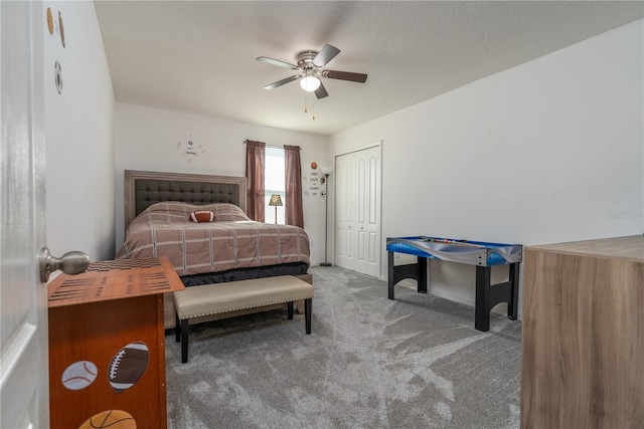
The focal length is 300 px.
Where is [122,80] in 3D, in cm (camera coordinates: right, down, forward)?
(-220, -147, 330)

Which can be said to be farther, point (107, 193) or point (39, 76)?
point (107, 193)

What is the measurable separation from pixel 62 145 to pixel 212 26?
4.93 ft

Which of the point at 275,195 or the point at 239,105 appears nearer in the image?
the point at 239,105

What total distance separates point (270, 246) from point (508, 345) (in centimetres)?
219

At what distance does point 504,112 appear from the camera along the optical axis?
3.03 m

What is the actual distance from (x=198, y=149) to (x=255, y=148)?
0.86 m

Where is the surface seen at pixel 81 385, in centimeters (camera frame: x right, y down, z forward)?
(-89, 63, 111)

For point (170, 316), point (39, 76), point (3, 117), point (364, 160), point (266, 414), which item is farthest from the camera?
point (364, 160)

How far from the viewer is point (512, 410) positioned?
5.29 ft

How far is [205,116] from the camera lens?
4.53 meters

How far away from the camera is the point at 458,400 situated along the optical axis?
1.69 metres

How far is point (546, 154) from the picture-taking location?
2.73 metres

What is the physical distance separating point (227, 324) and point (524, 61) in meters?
3.69

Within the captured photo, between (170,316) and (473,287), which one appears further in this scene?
(473,287)

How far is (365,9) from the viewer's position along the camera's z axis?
6.89ft

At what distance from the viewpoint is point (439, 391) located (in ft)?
5.80

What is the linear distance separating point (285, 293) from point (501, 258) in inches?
76.2

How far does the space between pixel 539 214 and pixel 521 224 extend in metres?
0.18

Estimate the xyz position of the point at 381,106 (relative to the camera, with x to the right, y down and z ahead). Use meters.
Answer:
(0.81, -1.46, 4.07)

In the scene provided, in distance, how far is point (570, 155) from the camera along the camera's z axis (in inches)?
102

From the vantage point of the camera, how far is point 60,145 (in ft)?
4.38

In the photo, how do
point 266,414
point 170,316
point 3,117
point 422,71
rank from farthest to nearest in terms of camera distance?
point 422,71 → point 170,316 → point 266,414 → point 3,117
